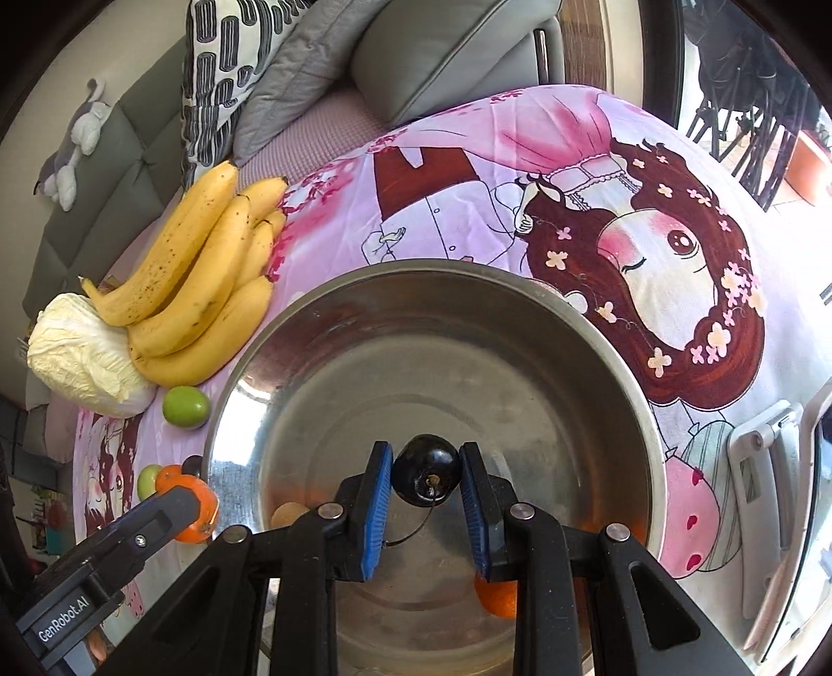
If you rotated this photo by 180 degrees, would the small orange fruit at (498, 598) be the lower of the two, compared with the dark cherry at (426, 471)? -> no
If you cropped rows off the bottom of the photo one at a time, which of the small orange fruit at (498, 598) or the dark cherry at (426, 471) would disappear first? -> the small orange fruit
